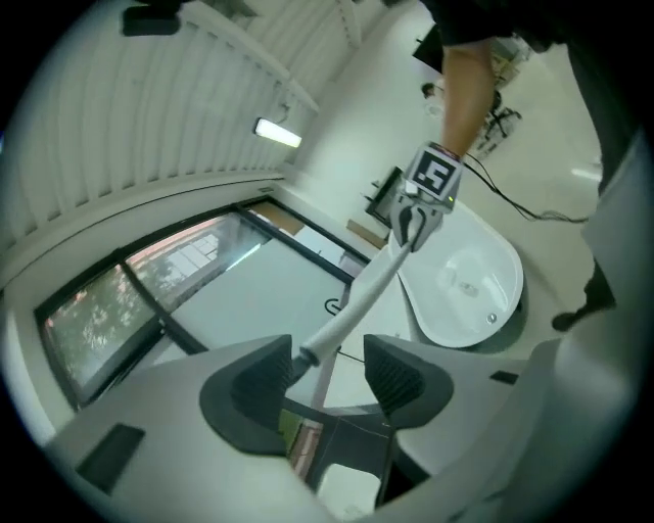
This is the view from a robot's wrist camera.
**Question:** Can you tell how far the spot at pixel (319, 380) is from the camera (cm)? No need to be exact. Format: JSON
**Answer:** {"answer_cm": 122}

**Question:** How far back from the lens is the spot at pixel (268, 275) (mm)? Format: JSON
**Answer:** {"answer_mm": 1808}

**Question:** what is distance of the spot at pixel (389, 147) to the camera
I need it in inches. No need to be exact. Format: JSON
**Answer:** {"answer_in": 119}

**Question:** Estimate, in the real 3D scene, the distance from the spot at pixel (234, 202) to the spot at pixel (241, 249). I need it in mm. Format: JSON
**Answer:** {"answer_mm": 1169}

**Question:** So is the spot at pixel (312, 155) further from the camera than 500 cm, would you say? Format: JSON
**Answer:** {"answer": false}

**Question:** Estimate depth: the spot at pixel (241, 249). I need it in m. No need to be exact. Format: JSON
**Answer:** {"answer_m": 1.87}

